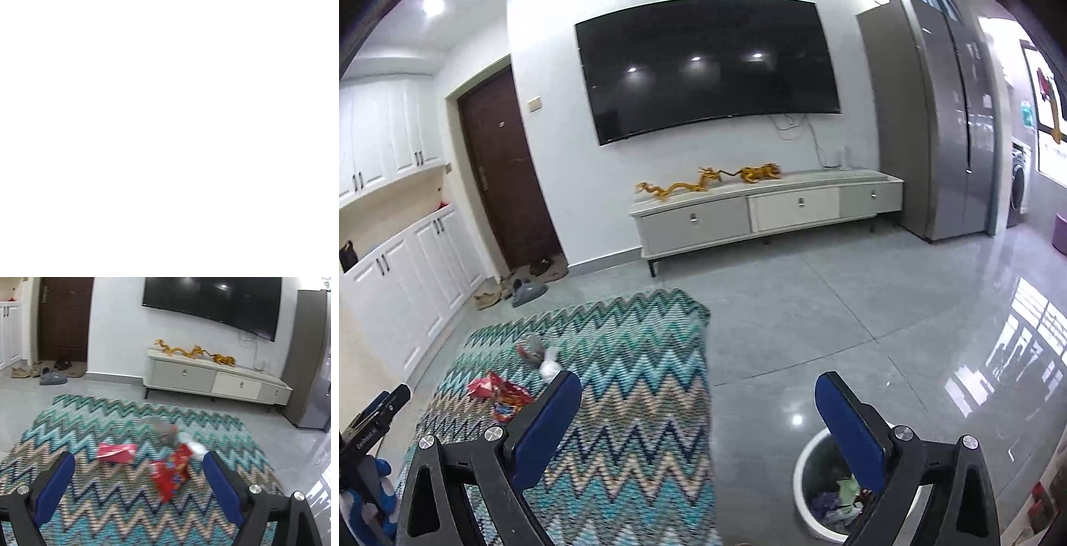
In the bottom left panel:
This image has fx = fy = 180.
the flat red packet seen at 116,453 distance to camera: 297 millimetres
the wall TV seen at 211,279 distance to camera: 1316 millimetres
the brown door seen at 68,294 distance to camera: 1670 millimetres
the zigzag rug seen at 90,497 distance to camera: 235 millimetres
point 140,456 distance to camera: 341 millimetres
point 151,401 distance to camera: 1587 millimetres
